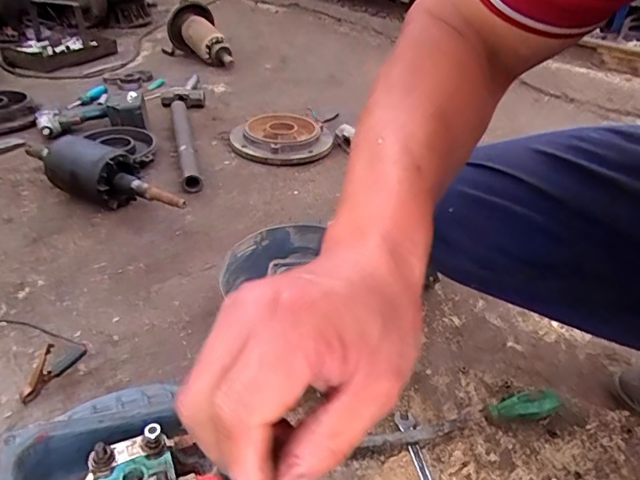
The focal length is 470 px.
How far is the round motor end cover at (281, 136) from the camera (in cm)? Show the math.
Edge pixels: (229, 139), (334, 139)
Real span ≈ 25.6 cm
Span in pixels = 334 - 229 = 105 px
Distance from the camera = focal length * real span / span in pixels = 470 * 25.6 / 105 = 114.6 cm
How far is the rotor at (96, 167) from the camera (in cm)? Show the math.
Edge pixels: (27, 147), (183, 207)
Real span ≈ 31.6 cm
Span in pixels = sqrt((183 - 27)^2 + (207 - 147)^2) = 167 px
Distance from the camera = focal length * real span / span in pixels = 470 * 31.6 / 167 = 88.9 cm
